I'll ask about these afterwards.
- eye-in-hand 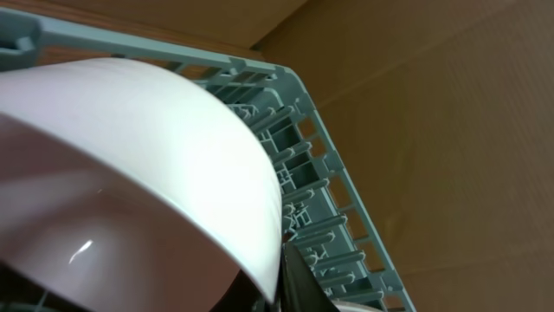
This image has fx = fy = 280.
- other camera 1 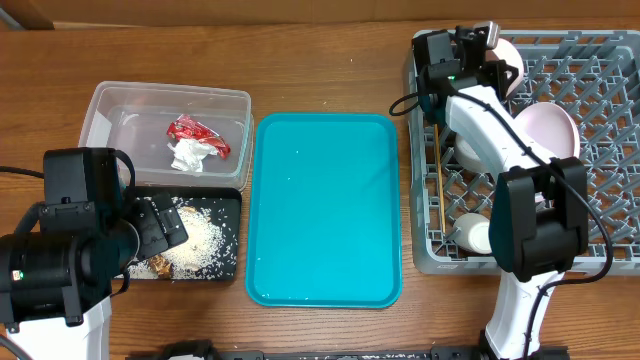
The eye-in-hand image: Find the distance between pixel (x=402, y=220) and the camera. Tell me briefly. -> In camera coordinates, pixel (x=402, y=220) has a depth of 53.1 cm.
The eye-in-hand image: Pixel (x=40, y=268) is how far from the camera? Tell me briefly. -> The distance between the lens and pixel (x=40, y=268) is 10.9 cm.
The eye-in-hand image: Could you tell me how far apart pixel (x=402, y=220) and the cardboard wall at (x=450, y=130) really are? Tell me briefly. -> Measured in 3D, the distance from pixel (x=402, y=220) to the cardboard wall at (x=450, y=130) is 18.5 cm.
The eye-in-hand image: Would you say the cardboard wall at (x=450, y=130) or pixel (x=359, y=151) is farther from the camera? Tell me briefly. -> Of the cardboard wall at (x=450, y=130) and pixel (x=359, y=151), the camera is farther from pixel (x=359, y=151).
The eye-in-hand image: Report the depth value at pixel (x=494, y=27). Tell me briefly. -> From where the picture was taken, pixel (x=494, y=27) is about 40.9 cm away.
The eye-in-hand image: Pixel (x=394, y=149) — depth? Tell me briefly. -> The camera sees pixel (x=394, y=149) at a depth of 51.1 cm.
